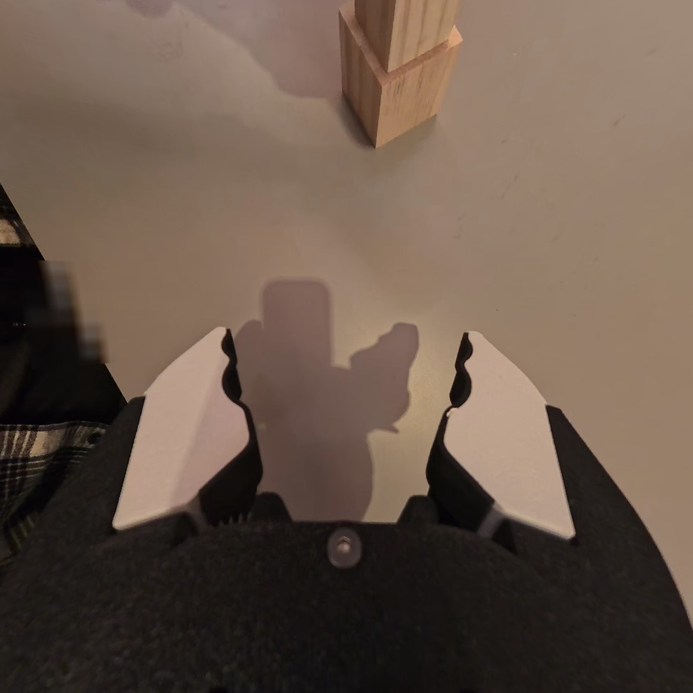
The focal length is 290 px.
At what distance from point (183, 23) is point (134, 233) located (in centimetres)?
15.8

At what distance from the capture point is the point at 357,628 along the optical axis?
0.041m

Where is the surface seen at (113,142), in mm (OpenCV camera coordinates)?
(-172, -151, 216)

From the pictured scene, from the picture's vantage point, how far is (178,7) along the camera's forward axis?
214mm

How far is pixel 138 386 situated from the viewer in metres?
0.216

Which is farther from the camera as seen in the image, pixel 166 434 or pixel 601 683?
pixel 166 434

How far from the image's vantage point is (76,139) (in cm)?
21.6

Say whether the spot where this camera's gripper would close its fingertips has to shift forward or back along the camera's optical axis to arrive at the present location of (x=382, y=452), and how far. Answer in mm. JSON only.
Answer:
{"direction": "forward", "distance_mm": 68}

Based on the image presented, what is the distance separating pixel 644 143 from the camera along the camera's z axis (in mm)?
205

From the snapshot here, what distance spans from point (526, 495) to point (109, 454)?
94 millimetres

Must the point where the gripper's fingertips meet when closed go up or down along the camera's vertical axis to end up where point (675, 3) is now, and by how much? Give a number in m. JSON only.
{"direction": "up", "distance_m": 0.231}

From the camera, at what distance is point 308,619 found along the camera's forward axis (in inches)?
1.63

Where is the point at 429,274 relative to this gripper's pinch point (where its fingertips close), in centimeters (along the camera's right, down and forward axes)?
(6.0, -4.3, 6.7)

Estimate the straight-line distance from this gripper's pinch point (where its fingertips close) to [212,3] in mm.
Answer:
271

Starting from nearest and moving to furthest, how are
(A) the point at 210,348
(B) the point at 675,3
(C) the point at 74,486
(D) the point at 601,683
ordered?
(D) the point at 601,683
(C) the point at 74,486
(A) the point at 210,348
(B) the point at 675,3

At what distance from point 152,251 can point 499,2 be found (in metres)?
0.308

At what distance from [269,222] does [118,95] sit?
14.7 cm

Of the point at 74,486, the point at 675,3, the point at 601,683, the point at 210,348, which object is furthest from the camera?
the point at 675,3

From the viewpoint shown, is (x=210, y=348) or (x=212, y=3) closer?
(x=210, y=348)

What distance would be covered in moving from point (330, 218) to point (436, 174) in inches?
3.26

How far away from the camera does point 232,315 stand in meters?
0.214

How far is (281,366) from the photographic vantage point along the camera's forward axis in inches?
8.40

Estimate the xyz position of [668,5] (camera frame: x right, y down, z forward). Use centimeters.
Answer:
(22.6, -23.9, 20.4)

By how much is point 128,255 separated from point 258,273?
0.323 feet

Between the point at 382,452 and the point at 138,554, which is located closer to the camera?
the point at 138,554

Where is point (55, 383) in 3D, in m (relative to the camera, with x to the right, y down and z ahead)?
(-0.272, 0.035, 0.272)

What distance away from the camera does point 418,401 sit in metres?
0.211
